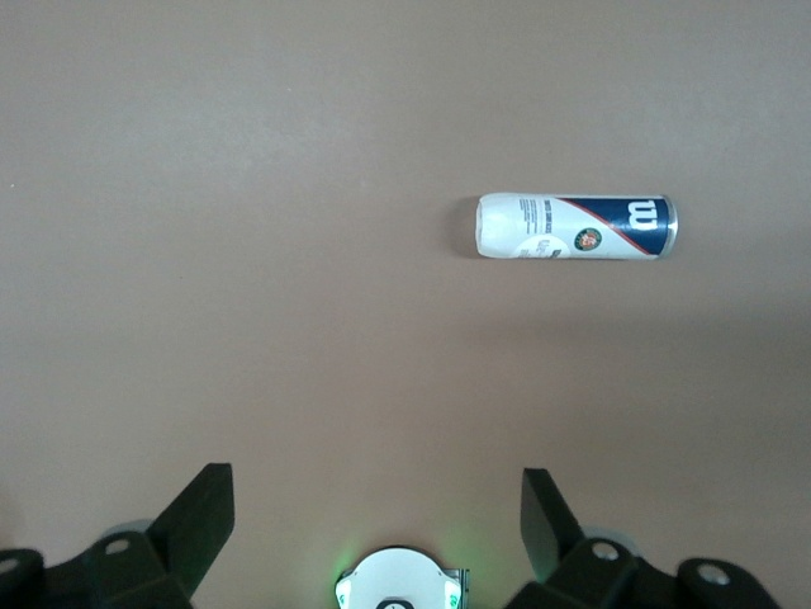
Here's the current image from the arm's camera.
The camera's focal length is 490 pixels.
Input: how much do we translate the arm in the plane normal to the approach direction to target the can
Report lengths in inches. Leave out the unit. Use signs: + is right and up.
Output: 7.6, 4.7
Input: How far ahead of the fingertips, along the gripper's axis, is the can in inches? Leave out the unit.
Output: 15.3
